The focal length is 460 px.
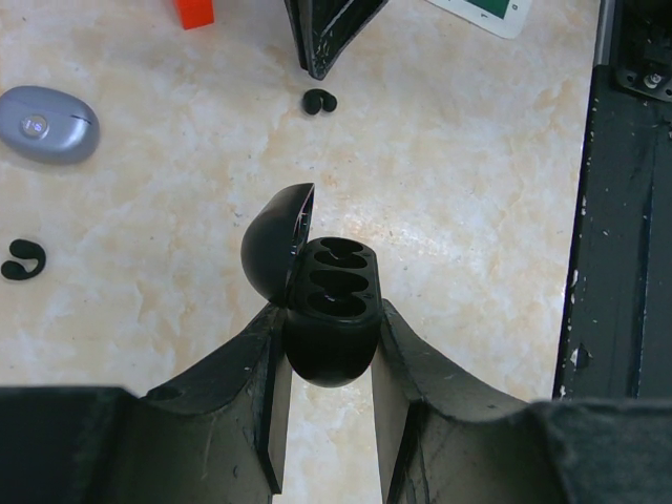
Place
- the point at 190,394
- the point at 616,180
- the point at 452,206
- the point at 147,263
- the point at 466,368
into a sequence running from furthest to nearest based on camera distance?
the point at 616,180
the point at 452,206
the point at 466,368
the point at 147,263
the point at 190,394

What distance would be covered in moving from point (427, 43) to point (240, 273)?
25.5 centimetres

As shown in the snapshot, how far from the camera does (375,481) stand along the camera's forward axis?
30.7 cm

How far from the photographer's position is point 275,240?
0.123 metres

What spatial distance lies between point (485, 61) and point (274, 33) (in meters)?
0.185

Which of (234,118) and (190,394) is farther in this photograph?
(234,118)

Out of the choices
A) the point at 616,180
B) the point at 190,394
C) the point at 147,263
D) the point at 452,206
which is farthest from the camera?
the point at 616,180

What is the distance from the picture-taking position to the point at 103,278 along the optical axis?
0.989 ft

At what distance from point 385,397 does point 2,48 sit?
38.2 cm

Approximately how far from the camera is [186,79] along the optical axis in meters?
0.343

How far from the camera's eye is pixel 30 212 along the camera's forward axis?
302 mm

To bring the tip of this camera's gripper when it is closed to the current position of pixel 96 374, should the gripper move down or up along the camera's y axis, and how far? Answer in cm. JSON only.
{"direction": "down", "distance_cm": 5.9}

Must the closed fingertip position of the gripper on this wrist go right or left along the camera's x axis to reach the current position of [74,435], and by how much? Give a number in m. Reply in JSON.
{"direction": "left", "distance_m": 0.017}

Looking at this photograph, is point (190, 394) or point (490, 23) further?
point (490, 23)

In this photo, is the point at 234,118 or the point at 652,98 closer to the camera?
the point at 234,118

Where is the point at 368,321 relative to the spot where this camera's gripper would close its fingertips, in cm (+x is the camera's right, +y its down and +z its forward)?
(1.0, -0.2, -3.6)

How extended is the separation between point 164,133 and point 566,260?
0.331 meters

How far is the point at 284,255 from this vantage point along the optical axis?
12.2 cm

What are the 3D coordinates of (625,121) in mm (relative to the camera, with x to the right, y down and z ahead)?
(262, -119, 412)

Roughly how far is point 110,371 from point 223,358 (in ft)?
0.788

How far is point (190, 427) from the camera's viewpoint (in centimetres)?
4.5

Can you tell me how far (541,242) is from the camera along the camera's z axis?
0.371 metres

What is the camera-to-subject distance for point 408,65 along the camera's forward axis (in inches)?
15.11

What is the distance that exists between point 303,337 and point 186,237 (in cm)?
22.9

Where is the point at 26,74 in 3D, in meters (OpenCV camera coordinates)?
(-0.224, -0.129, 0.321)

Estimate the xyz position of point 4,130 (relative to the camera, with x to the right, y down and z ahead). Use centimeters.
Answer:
(-21.4, -7.8, 28.6)

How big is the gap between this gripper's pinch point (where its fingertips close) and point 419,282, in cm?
20.5
